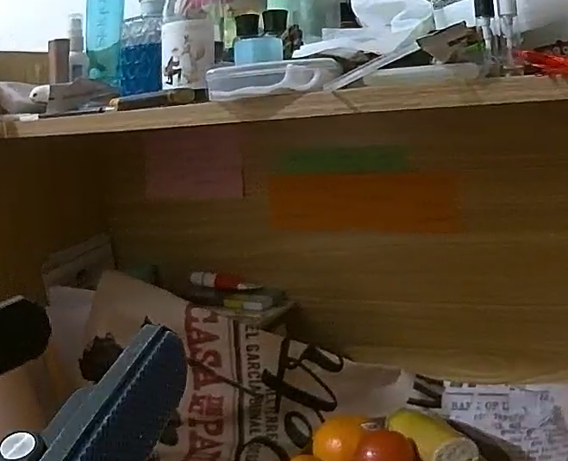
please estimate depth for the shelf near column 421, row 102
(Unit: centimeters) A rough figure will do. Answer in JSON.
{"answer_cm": 29}
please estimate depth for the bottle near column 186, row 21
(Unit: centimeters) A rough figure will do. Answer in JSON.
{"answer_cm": 39}
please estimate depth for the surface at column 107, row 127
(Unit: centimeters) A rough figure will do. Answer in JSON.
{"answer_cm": 41}
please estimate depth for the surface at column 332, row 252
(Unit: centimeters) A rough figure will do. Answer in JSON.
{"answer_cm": 58}
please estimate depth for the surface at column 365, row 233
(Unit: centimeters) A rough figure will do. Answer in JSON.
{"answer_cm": 56}
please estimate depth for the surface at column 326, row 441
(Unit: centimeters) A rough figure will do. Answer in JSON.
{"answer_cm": 44}
